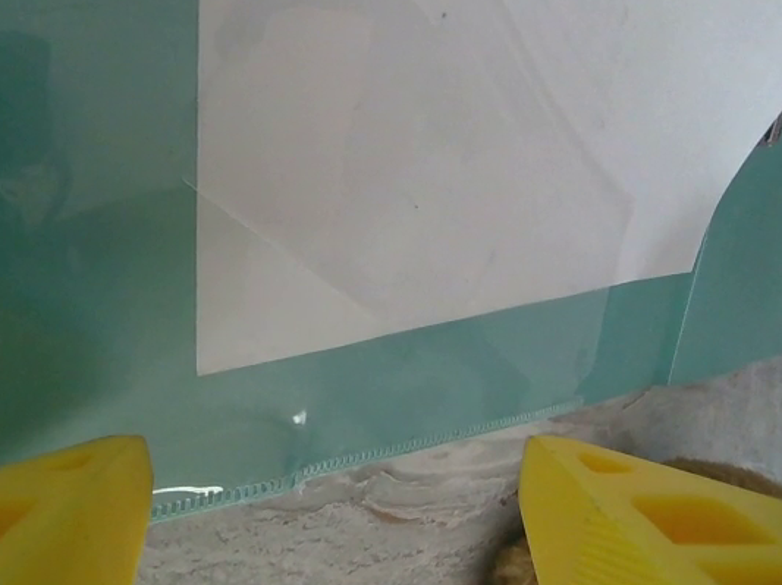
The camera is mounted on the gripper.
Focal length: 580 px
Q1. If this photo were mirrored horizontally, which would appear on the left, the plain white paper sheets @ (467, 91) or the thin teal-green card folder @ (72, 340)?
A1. the plain white paper sheets

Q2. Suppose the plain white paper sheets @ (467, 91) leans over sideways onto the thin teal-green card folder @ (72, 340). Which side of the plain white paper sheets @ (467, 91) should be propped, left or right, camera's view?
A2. left

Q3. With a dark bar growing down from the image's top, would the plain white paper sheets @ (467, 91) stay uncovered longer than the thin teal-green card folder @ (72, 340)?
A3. no

